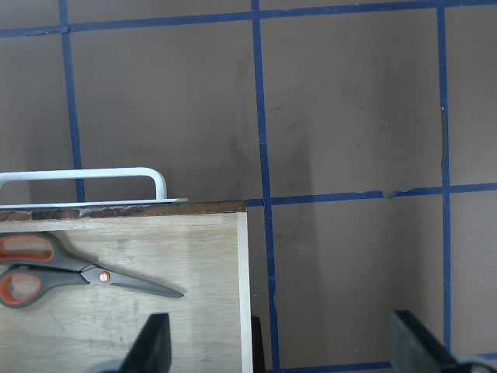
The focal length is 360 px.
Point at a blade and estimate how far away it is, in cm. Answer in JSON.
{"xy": [94, 273], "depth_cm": 36.1}
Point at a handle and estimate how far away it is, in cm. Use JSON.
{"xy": [23, 284], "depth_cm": 36.1}
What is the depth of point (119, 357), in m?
0.364
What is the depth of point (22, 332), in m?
0.364
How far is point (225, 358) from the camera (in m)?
0.365
